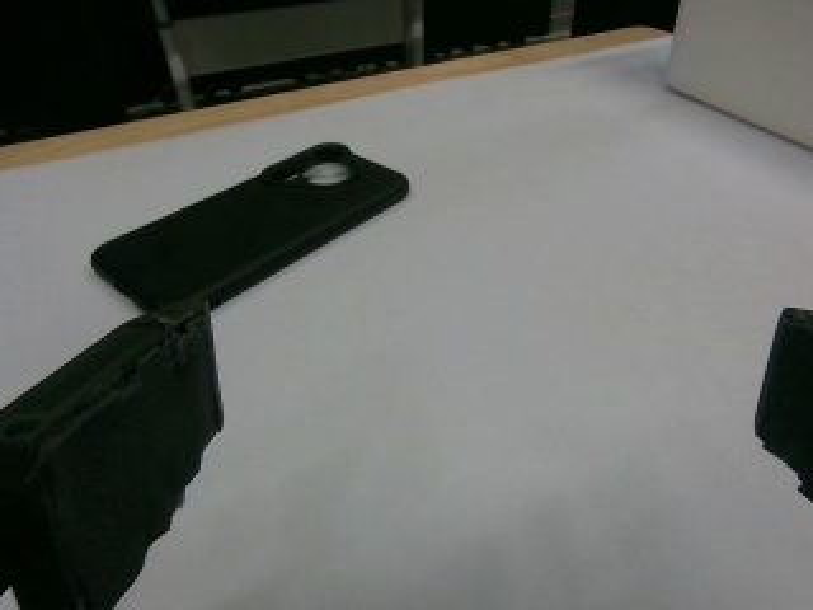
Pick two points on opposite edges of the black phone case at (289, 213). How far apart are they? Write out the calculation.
Real size ≈ 16.2 cm
Edges: (123, 292), (387, 168)
Size in the image = sqrt((387 - 123)^2 + (292 - 168)^2) = 292 px
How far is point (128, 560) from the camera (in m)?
0.07
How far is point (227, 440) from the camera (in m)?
0.20
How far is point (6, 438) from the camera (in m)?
0.05
